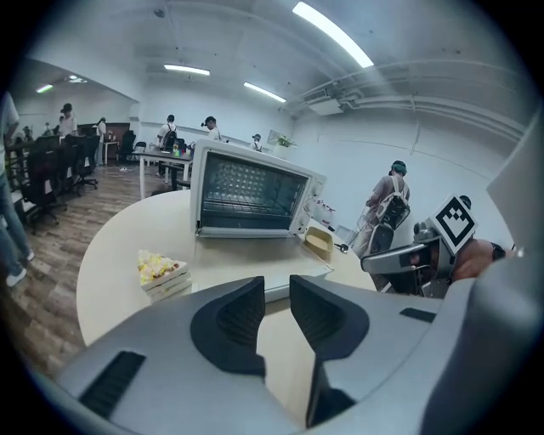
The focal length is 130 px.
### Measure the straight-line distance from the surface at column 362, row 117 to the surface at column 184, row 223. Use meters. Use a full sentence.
The segment joining the surface at column 362, row 117 and the surface at column 184, row 223 has a length of 3.729 meters.

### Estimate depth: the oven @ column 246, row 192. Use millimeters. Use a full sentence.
Seen from the camera, the oven @ column 246, row 192 lies at a depth of 606 millimeters.

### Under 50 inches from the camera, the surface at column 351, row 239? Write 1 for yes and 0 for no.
0

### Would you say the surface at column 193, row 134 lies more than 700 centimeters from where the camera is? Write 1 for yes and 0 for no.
0

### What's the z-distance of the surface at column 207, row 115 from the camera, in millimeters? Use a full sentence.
The z-distance from the camera to the surface at column 207, row 115 is 3118 millimeters.

